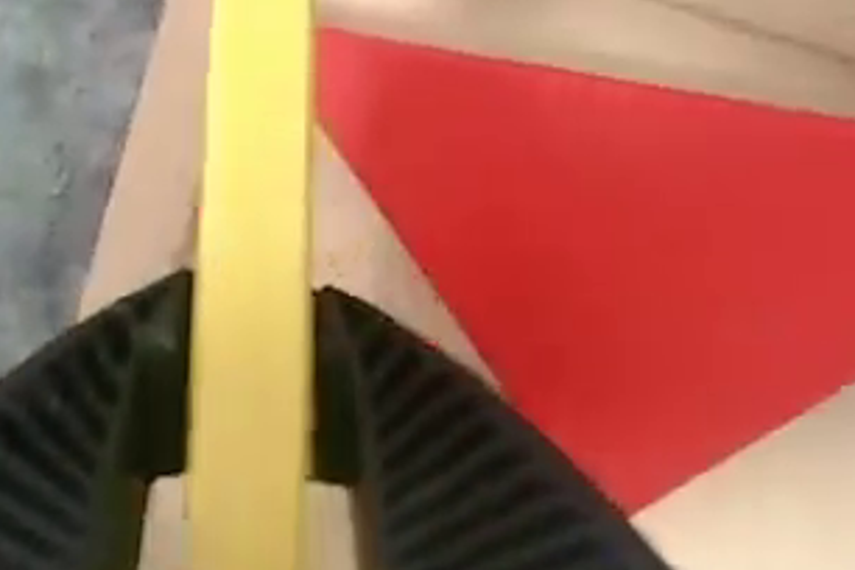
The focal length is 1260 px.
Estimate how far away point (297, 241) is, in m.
0.108
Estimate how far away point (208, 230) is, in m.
0.109
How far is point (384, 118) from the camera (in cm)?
13.7
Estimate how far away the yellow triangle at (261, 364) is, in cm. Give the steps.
True size ≈ 1.1 cm
Edges: (188, 364), (311, 364)
Size in the image = 311 − 188 = 123 px
Distance = focal length × true size ÷ size in the image = 1260 × 1.1 ÷ 123 = 11.3 cm
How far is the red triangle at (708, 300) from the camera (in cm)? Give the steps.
True size ≈ 4.1 cm
Edges: (677, 484), (743, 104)
Size in the image = √((743 − 677)² + (484 − 104)²) = 386 px
Distance = focal length × true size ÷ size in the image = 1260 × 4.1 ÷ 386 = 13.4 cm
